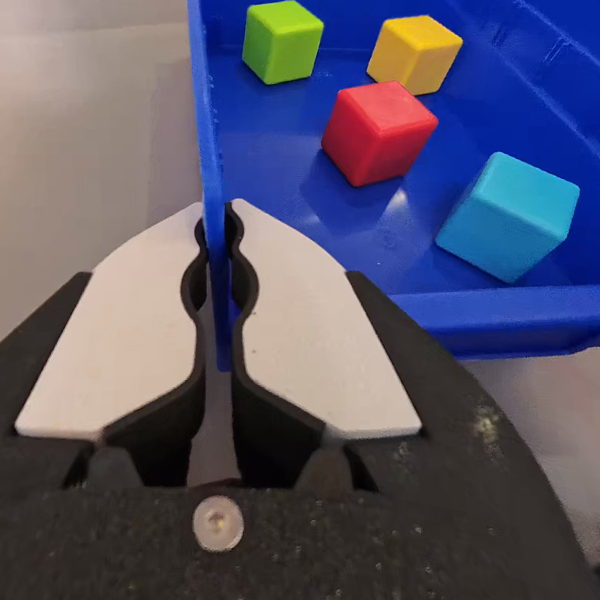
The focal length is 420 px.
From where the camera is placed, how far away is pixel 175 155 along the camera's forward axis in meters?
0.251

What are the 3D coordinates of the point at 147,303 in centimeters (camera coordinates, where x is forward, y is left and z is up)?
(8.3, 3.2, 0.0)

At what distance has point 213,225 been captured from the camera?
11.0 cm

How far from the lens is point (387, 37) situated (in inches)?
10.87

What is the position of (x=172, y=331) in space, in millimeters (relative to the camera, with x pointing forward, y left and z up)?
(78, 25, -5)

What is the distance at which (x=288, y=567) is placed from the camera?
0.168ft

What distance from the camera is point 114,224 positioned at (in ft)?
0.712

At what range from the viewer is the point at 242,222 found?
0.109 metres

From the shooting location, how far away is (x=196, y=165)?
0.828ft

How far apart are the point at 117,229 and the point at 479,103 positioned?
0.248 meters

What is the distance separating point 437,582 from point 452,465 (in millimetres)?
18

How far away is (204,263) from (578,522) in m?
0.204

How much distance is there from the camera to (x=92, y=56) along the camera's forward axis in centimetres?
27.5

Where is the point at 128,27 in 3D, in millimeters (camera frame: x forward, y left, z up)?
(301, 147, 233)

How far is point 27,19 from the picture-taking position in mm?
277
